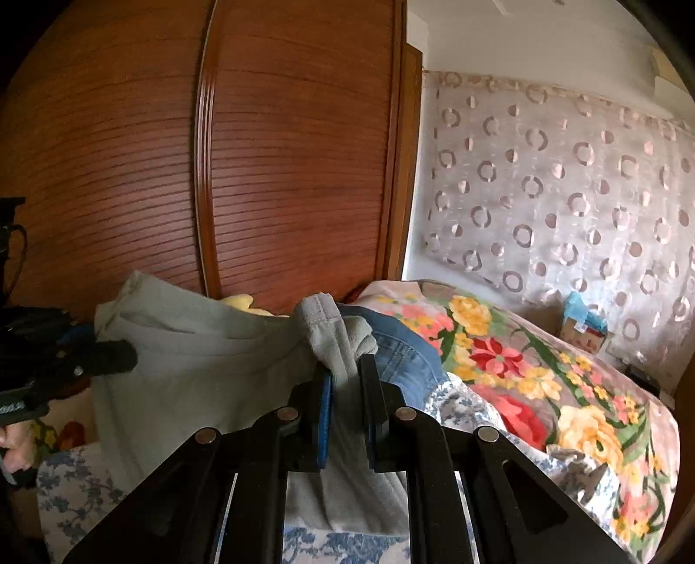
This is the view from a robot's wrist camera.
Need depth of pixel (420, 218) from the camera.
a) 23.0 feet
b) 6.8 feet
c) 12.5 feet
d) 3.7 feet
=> b
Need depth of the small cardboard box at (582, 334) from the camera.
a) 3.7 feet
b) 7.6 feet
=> a
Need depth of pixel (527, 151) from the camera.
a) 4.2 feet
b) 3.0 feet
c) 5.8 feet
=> a
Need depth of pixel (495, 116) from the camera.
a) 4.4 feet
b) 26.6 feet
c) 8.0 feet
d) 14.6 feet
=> a
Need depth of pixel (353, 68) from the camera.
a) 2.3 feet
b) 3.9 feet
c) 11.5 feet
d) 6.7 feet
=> a
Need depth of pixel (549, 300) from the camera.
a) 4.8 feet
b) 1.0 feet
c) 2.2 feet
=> a
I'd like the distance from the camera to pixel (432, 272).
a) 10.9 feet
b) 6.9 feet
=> b
